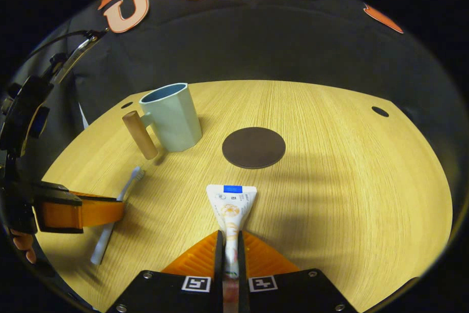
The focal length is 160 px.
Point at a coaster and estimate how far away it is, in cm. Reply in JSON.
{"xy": [253, 147], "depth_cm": 22.3}
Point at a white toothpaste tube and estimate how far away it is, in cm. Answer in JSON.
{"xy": [231, 208], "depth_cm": 14.5}
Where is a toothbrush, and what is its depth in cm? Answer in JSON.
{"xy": [102, 244], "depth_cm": 13.5}
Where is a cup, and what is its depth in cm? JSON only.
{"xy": [170, 118], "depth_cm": 19.7}
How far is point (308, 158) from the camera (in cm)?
19.4
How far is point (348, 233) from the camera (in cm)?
11.9
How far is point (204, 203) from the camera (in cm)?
17.6
